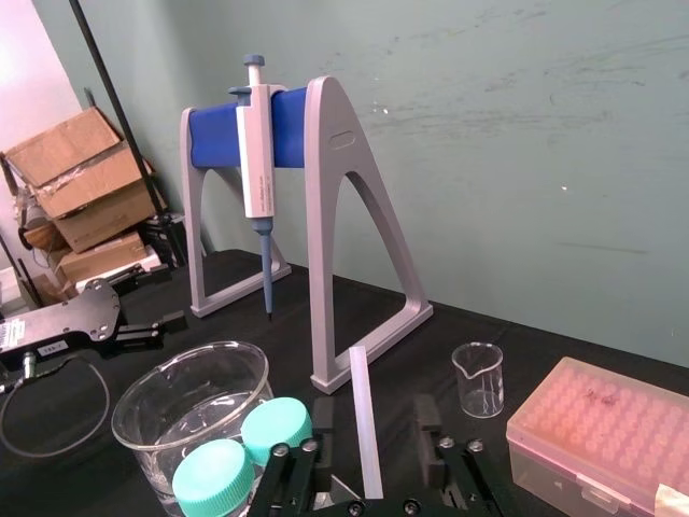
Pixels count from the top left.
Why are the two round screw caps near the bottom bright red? They aren't red; the two caps are turquoise.
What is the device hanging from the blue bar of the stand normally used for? Measuring and transferring small amounts of liquid
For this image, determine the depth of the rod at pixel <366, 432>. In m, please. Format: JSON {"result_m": 0.166}
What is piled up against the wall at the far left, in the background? Cardboard boxes
